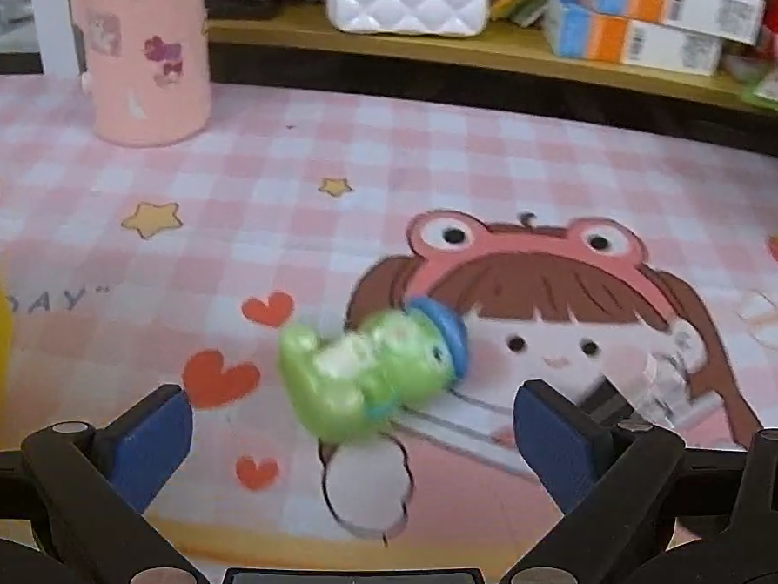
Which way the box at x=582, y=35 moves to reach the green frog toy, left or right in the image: left.
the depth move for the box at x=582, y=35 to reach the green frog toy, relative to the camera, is closer
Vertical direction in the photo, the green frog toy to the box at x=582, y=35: up.
